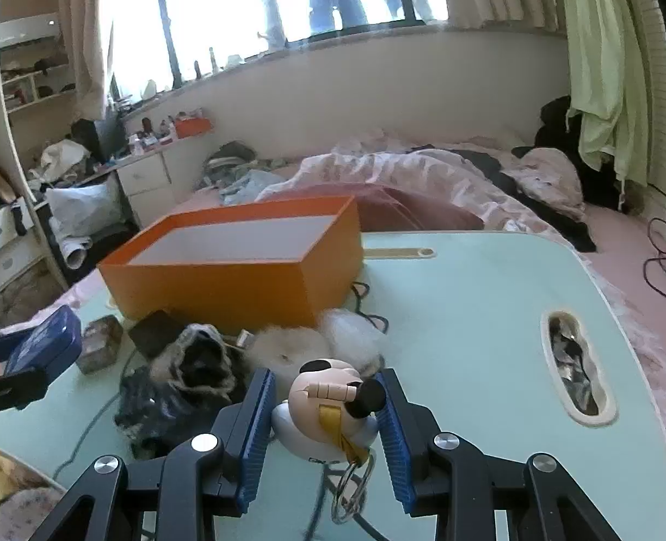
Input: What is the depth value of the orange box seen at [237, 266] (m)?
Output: It's roughly 0.205 m from the lens.
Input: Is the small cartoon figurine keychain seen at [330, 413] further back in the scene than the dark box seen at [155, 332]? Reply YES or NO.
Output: NO
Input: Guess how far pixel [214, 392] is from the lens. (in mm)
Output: Pixel [214, 392] sits about 161 mm away.
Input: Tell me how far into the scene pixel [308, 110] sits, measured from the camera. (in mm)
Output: 1512 mm or so.
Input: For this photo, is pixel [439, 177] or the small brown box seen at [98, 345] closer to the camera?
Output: The small brown box seen at [98, 345], it seems.
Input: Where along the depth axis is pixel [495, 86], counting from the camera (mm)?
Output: Depth: 1131 mm.
